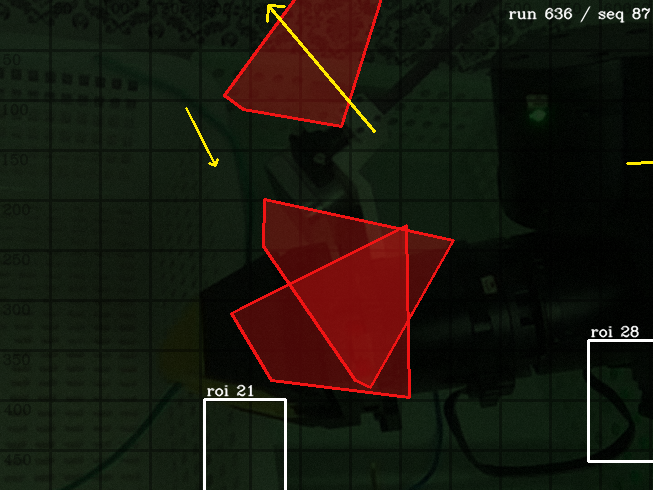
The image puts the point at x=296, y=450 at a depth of 0.430 m.
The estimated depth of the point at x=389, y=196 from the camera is 0.584 m.
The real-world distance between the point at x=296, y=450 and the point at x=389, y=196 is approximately 0.234 m.
